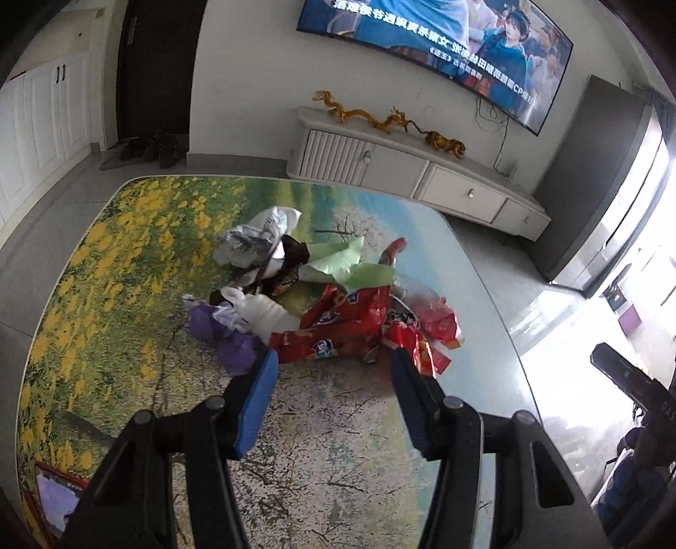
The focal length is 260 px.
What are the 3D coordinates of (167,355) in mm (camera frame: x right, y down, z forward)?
(-139, 59, 178)

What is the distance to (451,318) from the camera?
245 millimetres

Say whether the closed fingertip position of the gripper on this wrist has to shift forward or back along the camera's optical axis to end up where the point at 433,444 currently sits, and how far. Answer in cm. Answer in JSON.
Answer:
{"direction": "back", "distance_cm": 6.7}

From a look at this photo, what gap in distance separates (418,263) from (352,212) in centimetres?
12.5

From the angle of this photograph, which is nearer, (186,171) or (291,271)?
(291,271)

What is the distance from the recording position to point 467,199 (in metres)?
1.27

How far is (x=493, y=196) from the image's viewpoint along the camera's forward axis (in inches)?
49.19

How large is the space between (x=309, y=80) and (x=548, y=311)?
1909mm

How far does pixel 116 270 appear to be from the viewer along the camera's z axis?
0.21 meters

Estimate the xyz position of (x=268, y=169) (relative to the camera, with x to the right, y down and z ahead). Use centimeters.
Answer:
(-37.1, -64.0, 131.6)

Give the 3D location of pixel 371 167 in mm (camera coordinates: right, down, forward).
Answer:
(167, -538, 1093)

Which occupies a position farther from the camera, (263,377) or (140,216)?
(140,216)

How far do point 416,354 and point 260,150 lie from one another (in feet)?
4.53

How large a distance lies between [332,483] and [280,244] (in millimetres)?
206

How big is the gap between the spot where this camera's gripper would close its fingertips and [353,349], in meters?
0.06

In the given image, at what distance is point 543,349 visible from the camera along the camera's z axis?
100.8 centimetres

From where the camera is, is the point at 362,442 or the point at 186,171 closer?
the point at 362,442

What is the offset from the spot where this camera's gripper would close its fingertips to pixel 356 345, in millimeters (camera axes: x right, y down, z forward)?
(16, 9, 55)

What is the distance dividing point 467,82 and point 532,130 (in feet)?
1.98

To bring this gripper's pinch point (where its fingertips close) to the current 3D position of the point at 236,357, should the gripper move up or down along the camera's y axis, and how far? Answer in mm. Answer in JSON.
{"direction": "down", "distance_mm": 20}

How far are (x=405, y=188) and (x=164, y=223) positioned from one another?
3.802ft

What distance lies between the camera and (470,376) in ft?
0.79

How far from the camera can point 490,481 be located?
6.31 inches

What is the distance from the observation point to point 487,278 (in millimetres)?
1228

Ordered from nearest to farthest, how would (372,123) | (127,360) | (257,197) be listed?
(127,360) → (257,197) → (372,123)

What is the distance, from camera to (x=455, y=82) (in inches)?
36.16

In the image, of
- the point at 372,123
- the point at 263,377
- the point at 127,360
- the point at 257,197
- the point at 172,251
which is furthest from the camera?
the point at 372,123
